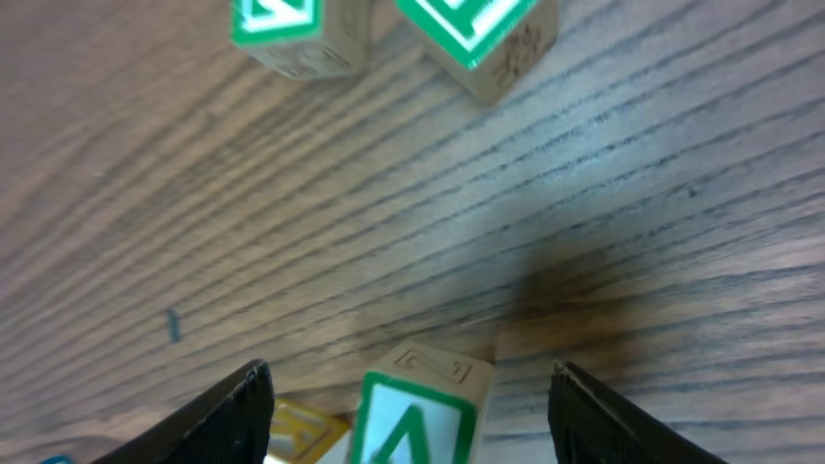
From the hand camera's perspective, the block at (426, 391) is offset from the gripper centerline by 6 mm down.
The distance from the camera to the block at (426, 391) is 101 mm.
